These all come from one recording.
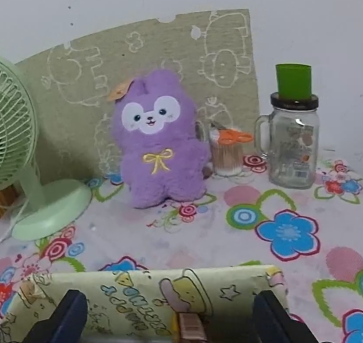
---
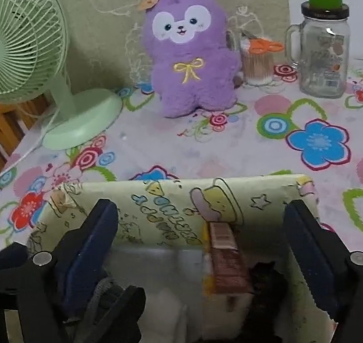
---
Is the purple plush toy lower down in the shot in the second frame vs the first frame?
no

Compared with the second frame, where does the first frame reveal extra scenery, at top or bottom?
top

